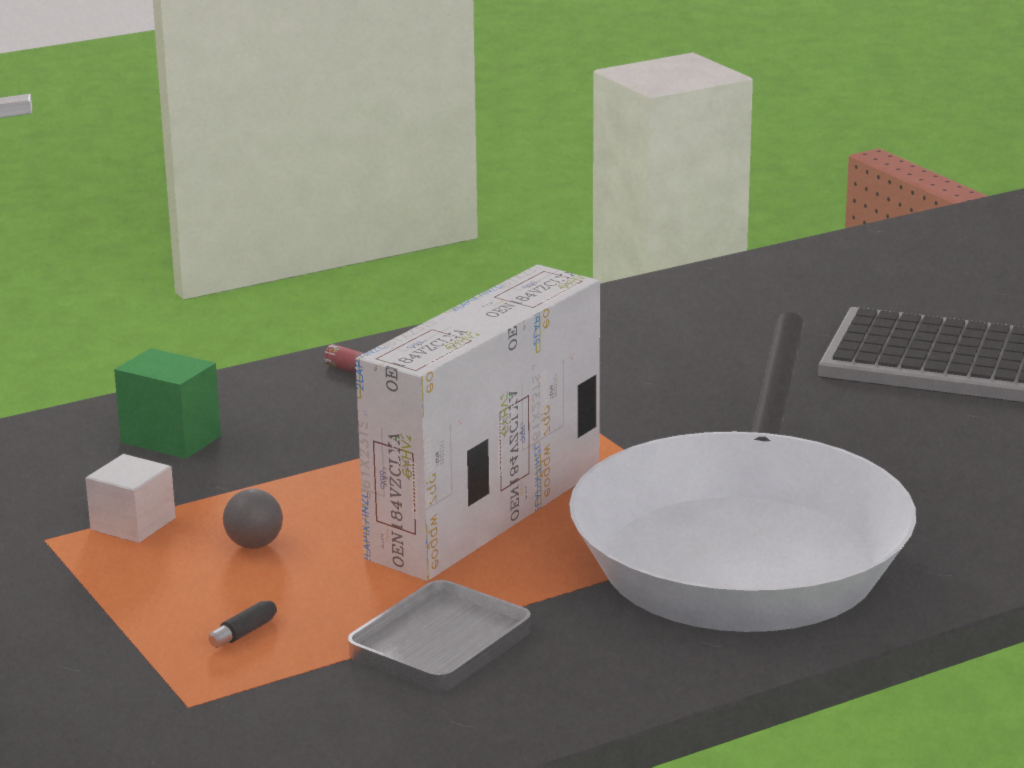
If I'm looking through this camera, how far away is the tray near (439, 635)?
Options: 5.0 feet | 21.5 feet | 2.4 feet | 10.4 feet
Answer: 5.0 feet
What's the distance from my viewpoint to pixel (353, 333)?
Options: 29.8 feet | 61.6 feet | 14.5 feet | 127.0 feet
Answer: 14.5 feet
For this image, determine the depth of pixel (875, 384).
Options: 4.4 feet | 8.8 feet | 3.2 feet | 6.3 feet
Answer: 6.3 feet
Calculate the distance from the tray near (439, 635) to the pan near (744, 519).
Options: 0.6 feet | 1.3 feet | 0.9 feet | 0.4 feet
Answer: 0.9 feet
